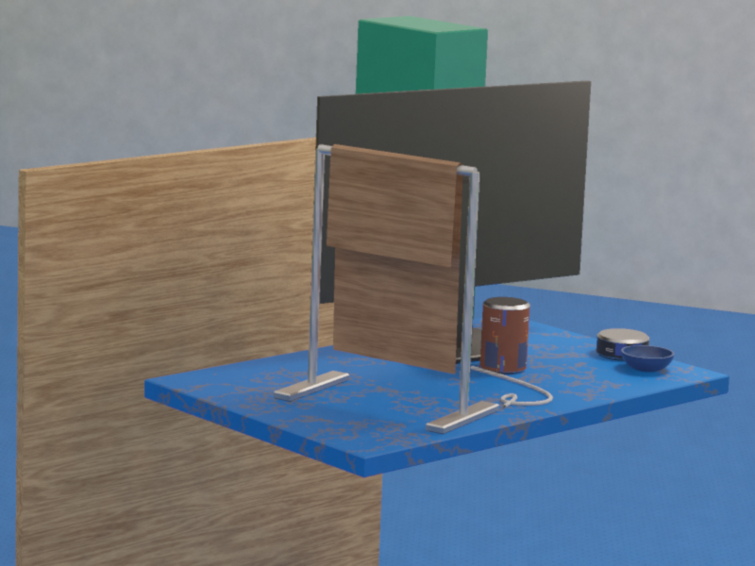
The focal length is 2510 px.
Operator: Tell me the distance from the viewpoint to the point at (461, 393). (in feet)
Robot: 12.0 feet
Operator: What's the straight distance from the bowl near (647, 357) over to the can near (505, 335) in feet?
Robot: 0.8 feet
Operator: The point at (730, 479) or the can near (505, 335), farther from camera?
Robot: The point at (730, 479)
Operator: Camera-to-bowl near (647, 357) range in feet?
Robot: 13.0 feet
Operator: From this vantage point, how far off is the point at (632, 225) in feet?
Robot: 24.7 feet
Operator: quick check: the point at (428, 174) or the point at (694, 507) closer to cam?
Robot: The point at (428, 174)
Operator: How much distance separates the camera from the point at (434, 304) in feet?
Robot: 12.1 feet
